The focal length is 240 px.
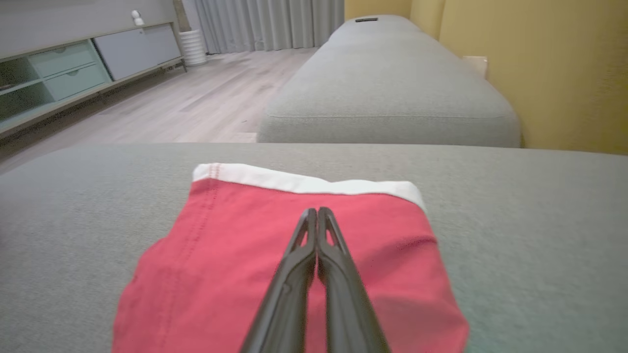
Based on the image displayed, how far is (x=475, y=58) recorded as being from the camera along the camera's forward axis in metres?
0.72

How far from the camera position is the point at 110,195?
258 millimetres

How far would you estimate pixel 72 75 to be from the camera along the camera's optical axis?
160.0 centimetres

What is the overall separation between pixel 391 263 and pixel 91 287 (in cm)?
20.4

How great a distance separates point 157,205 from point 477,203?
0.948 feet

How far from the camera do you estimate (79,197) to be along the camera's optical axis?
260 millimetres

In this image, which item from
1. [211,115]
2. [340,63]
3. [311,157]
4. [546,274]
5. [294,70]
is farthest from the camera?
[294,70]

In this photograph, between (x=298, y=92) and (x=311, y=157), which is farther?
(x=298, y=92)

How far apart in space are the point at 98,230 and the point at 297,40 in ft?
12.18

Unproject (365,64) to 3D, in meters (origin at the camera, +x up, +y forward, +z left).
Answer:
(0.363, 0.659, -0.142)

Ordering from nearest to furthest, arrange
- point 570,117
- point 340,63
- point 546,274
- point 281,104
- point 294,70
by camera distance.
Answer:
point 546,274, point 570,117, point 281,104, point 340,63, point 294,70

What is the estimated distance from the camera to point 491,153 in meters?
0.28

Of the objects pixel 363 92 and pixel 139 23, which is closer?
pixel 363 92

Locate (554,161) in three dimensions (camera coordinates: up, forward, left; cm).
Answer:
(3.9, 25.5, -26.6)

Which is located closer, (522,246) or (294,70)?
(522,246)

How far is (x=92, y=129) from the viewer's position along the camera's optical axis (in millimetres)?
1546

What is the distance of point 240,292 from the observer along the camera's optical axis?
109 millimetres

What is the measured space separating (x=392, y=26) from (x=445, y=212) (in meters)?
1.56

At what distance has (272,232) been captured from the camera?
134mm

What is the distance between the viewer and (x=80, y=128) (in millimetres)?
1583

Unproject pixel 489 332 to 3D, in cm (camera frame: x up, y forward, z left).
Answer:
(-7.1, 12.3, -9.2)

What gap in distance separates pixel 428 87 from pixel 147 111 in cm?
191.7

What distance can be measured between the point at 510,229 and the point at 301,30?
373.6 centimetres
